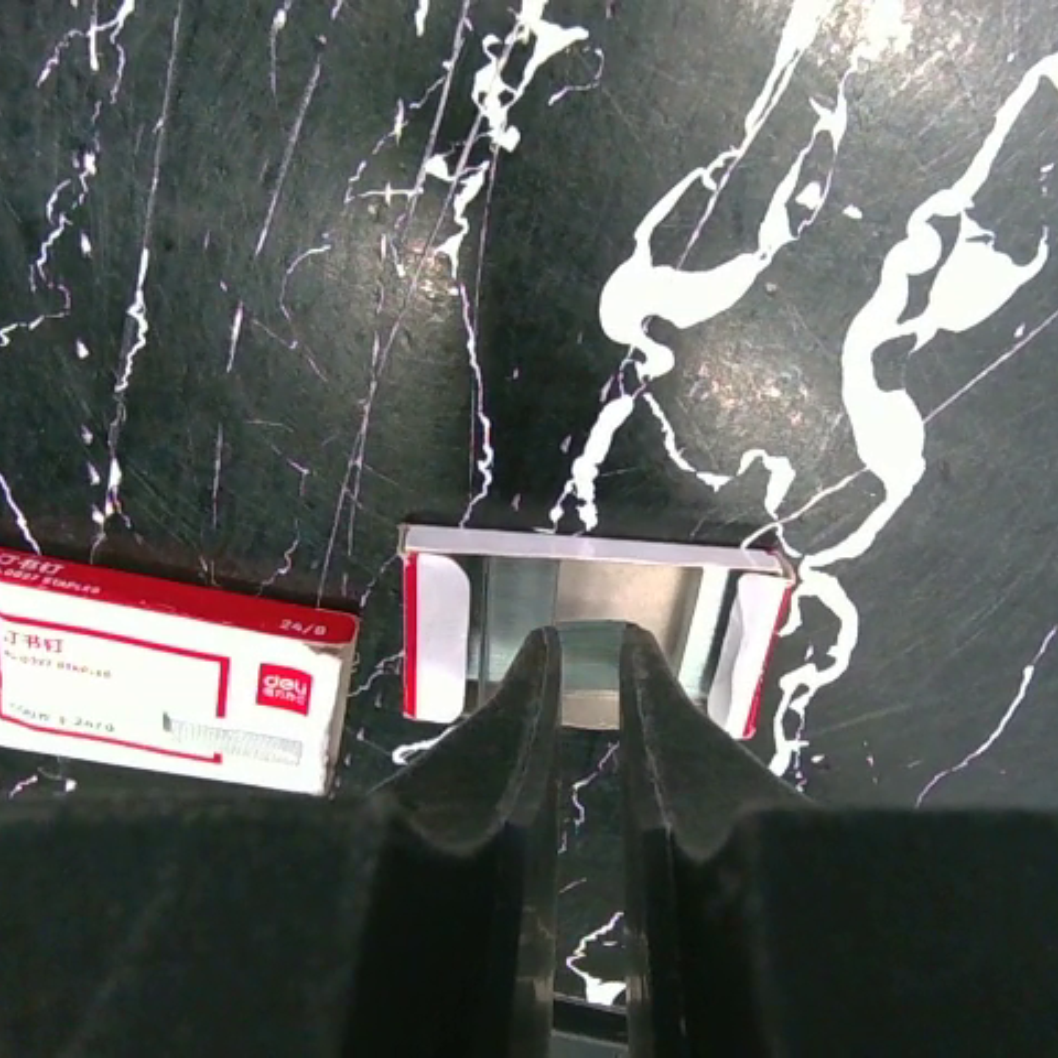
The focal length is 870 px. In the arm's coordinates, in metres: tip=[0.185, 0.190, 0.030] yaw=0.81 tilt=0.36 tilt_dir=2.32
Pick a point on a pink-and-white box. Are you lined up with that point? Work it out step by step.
Pink-and-white box: pixel (109, 666)
Going straight down, the gripper lands at: (593, 608)
Error right in the picture ≈ -0.087 m
Error up in the picture ≈ -0.006 m
Picture right, in the arm's axes = (cos(yaw), sin(yaw)) = (cos(0.81), sin(0.81)) = (0.689, 0.724)
Picture up, in the arm's axes = (-sin(yaw), cos(yaw)) = (-0.724, 0.689)
Move = error right * picture right + error up * picture up = -0.087 * (0.689, 0.724) + (-0.006) * (-0.724, 0.689) = (-0.056, -0.067) m
New position = tip + move = (0.185, 0.190) + (-0.056, -0.067) = (0.129, 0.123) m
Distance to move = sqrt((-0.056)^2 + (-0.067)^2) = 0.087 m
Lined up (within 0.02 m)? 0.087 >= 0.02, so no
